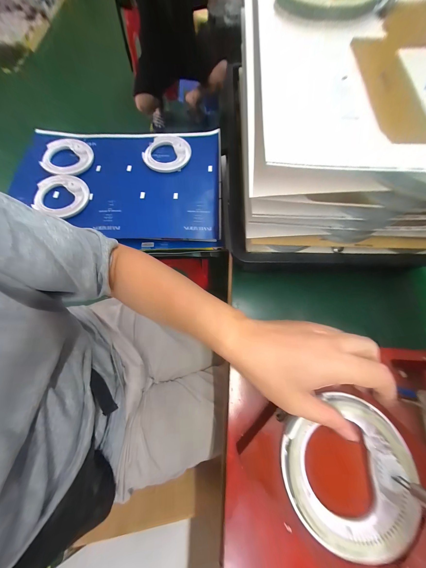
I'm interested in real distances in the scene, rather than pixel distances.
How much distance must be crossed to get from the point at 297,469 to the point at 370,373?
126mm

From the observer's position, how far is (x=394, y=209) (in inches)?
7.68

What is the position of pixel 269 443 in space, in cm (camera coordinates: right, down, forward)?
(6.3, 17.8, 21.3)

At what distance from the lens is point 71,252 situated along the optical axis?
0.749 ft

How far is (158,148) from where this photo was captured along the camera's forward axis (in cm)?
54.7

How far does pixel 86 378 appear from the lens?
0.32 m

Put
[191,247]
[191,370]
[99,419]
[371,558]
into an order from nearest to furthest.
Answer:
1. [371,558]
2. [99,419]
3. [191,370]
4. [191,247]

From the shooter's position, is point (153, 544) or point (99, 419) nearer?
point (99, 419)

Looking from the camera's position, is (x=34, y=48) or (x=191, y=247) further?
(x=34, y=48)

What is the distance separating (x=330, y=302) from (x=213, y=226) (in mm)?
324

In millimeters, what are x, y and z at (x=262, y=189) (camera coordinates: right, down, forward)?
(48, -91, 184)

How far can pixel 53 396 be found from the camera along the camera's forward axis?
270 millimetres

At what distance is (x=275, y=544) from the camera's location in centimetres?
20.8

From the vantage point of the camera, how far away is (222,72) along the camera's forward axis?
1078 mm

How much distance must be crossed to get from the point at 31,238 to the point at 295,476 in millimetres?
357

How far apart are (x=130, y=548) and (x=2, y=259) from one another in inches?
35.33

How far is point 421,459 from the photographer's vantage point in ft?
0.67

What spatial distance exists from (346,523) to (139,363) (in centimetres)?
34.9

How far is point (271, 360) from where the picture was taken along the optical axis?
0.18 m

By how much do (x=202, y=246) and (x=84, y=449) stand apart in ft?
1.48

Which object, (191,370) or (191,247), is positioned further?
(191,247)

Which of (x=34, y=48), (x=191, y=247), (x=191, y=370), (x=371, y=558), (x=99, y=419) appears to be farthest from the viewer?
(x=34, y=48)

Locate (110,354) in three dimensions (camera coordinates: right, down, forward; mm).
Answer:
(-210, 145, 391)
